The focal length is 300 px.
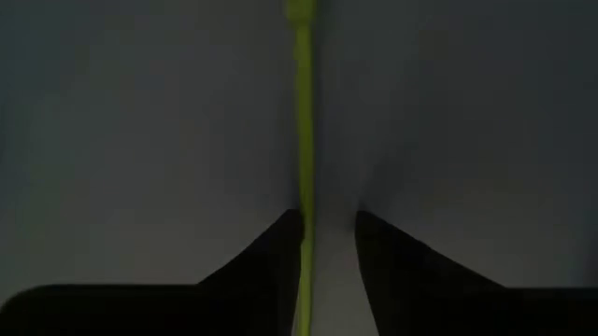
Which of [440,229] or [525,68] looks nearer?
[525,68]

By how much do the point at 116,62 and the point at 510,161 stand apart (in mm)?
130

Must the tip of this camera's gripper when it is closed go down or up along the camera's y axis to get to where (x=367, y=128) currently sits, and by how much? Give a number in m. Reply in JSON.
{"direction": "up", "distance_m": 0.031}

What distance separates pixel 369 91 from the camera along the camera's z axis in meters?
0.091

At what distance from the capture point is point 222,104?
99 millimetres

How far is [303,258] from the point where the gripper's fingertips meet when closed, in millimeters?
19

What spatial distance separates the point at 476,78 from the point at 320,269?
0.276ft

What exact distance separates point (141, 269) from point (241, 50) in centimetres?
10.3

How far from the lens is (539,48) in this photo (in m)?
0.081

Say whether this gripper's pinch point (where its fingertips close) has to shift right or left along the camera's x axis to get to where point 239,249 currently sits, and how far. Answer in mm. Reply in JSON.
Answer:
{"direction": "left", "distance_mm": 35}

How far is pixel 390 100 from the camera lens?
92mm

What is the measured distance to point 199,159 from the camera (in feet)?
0.354

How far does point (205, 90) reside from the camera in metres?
0.098

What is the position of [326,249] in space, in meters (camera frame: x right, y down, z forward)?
(0.009, 0.030, 0.115)

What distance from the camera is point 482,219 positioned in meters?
0.101

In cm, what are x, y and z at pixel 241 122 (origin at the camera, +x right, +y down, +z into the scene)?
(-2.0, -1.5, 10.1)

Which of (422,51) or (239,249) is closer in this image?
(422,51)

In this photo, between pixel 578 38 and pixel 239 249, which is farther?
pixel 239 249

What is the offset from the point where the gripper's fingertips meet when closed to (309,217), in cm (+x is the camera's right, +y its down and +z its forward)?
(-0.8, -0.1, 0.1)

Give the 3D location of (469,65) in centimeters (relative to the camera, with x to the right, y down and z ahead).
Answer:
(4.7, -2.9, 8.5)

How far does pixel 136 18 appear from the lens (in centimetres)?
9.3

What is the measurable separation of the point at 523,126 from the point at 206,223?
112 mm

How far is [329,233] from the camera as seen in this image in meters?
0.112

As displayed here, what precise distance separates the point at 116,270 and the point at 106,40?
97mm
